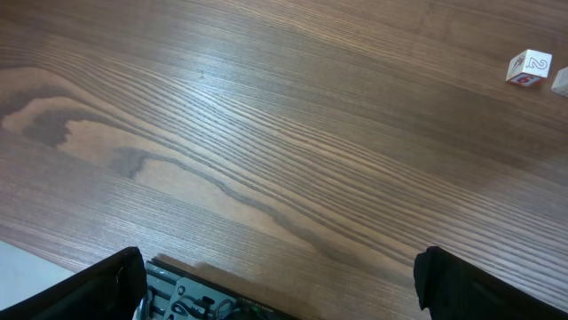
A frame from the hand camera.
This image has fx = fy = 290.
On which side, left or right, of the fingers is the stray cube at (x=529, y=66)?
Right.
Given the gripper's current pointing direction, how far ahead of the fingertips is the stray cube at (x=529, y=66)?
Around 29.0 cm.
